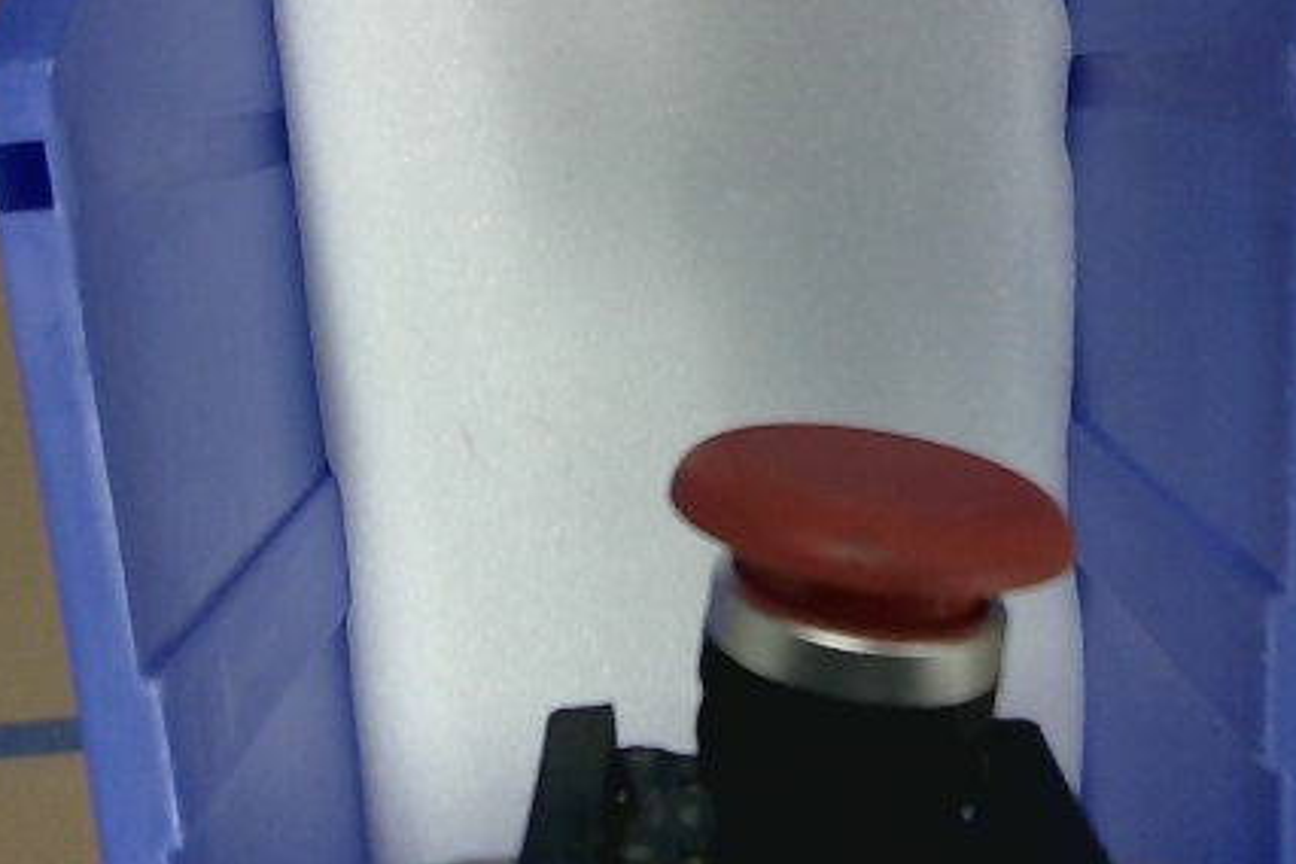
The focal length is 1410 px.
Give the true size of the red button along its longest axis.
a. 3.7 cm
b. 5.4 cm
a
